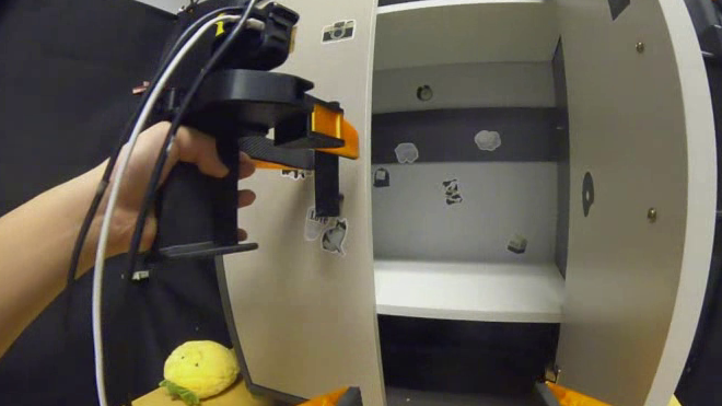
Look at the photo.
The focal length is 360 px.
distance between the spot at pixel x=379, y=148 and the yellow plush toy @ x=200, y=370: 660 mm
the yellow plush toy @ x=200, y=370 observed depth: 632 mm
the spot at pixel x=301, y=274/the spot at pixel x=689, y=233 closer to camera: the spot at pixel x=689, y=233
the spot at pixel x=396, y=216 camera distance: 680 mm
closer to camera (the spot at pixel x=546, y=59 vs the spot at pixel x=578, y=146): the spot at pixel x=578, y=146
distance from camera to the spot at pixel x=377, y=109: 686 mm
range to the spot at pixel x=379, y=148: 688 mm
